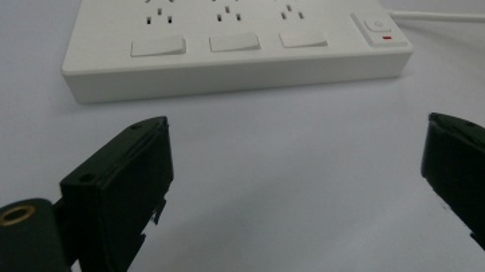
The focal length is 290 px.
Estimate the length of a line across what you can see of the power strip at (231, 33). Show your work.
Real span ≈ 20.8 cm
Edge pixels: (68, 46), (391, 21)
Span in the image = √((391 − 68)² + (46 − 21)²) = 324 px
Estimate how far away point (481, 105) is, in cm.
20.1
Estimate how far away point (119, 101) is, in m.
0.168
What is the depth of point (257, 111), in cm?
17.5
